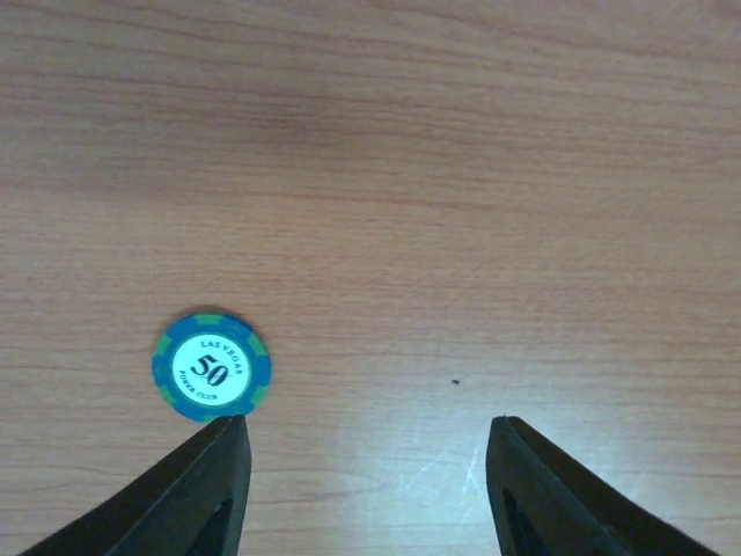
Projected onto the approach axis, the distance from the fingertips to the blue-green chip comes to 5.4 cm.
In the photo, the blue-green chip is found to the left of the gripper.
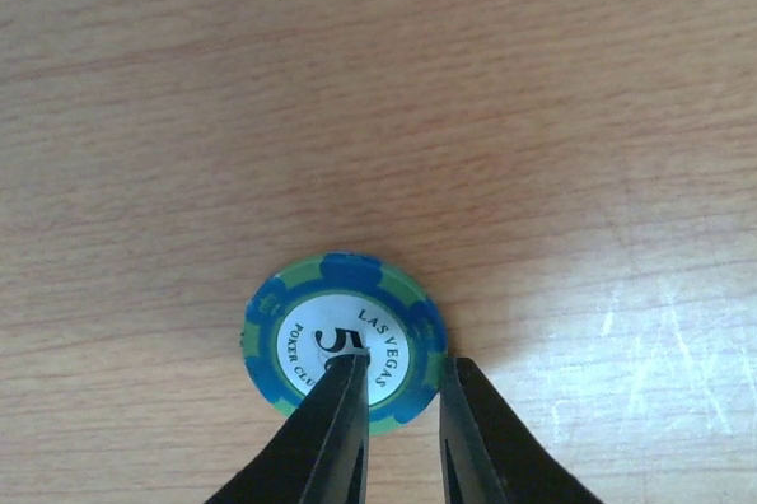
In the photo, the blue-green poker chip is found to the left of the gripper.
